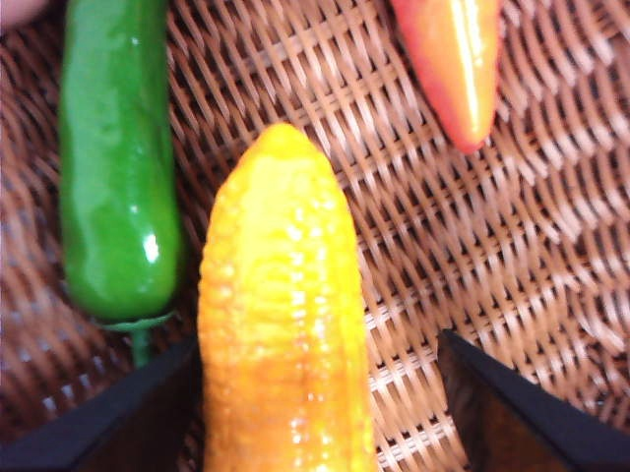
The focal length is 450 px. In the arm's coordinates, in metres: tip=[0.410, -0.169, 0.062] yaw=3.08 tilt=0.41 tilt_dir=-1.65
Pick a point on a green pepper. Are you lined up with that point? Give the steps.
Green pepper: pixel (113, 167)
Spot straight below the gripper: (326, 343)
Offset right in the picture ≈ -0.053 m
Offset up in the picture ≈ 0.047 m
Picture right, in the arm's axes = (cos(yaw), sin(yaw)) = (cos(3.08), sin(3.08)) = (-0.998, 0.062)
Picture up, in the arm's axes = (-sin(yaw), cos(yaw)) = (-0.062, -0.998)
Move = offset right · picture right + offset up · picture up = -0.053 · (-0.998, 0.062) + 0.047 · (-0.062, -0.998) = (0.050, -0.050) m
New position = tip + move = (0.410, -0.169) + (0.050, -0.050) = (0.460, -0.219) m
Length of the move = √(0.050² + (-0.050)²) = 0.071 m
Lined up (within 0.02 m)? 0.071 ≥ 0.02, so no
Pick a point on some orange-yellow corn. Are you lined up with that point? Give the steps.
Orange-yellow corn: pixel (285, 324)
Spot straight below the gripper: (326, 343)
Offset right in the picture ≈ -0.009 m
Offset up in the picture ≈ 0.009 m
Picture right, in the arm's axes = (cos(yaw), sin(yaw)) = (cos(3.08), sin(3.08)) = (-0.998, 0.062)
Picture up, in the arm's axes = (-sin(yaw), cos(yaw)) = (-0.062, -0.998)
Move = offset right · picture right + offset up · picture up = -0.009 · (-0.998, 0.062) + 0.009 · (-0.062, -0.998) = (0.008, -0.010) m
New position = tip + move = (0.410, -0.169) + (0.008, -0.010) = (0.418, -0.179) m
Length of the move = √(0.008² + (-0.010)²) = 0.013 m
Lined up (within 0.02 m)? 0.013 < 0.02, so yes
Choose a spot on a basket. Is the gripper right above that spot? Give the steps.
Basket: pixel (443, 246)
Spot straight below the gripper: (326, 343)
Offset right in the picture ≈ 0.038 m
Offset up in the picture ≈ 0.027 m
Picture right, in the arm's axes = (cos(yaw), sin(yaw)) = (cos(3.08), sin(3.08)) = (-0.998, 0.062)
Picture up, in the arm's axes = (-sin(yaw), cos(yaw)) = (-0.062, -0.998)
Move = offset right · picture right + offset up · picture up = 0.038 · (-0.998, 0.062) + 0.027 · (-0.062, -0.998) = (-0.040, -0.025) m
New position = tip + move = (0.410, -0.169) + (-0.040, -0.025) = (0.370, -0.194) m
Length of the move = √((-0.040)² + (-0.025)²) = 0.047 m
Lined up (within 0.02 m)? 0.047 ≥ 0.02, so no
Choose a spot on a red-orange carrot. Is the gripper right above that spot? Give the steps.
Red-orange carrot: pixel (455, 59)
Spot straight below the gripper: (326, 343)
Offset right in the picture ≈ 0.036 m
Offset up in the picture ≈ 0.078 m
Picture right, in the arm's axes = (cos(yaw), sin(yaw)) = (cos(3.08), sin(3.08)) = (-0.998, 0.062)
Picture up, in the arm's axes = (-sin(yaw), cos(yaw)) = (-0.062, -0.998)
Move = offset right · picture right + offset up · picture up = 0.036 · (-0.998, 0.062) + 0.078 · (-0.062, -0.998) = (-0.041, -0.076) m
New position = tip + move = (0.410, -0.169) + (-0.041, -0.076) = (0.369, -0.245) m
Length of the move = √((-0.041)² + (-0.076)²) = 0.086 m
Lined up (within 0.02 m)? 0.086 ≥ 0.02, so no
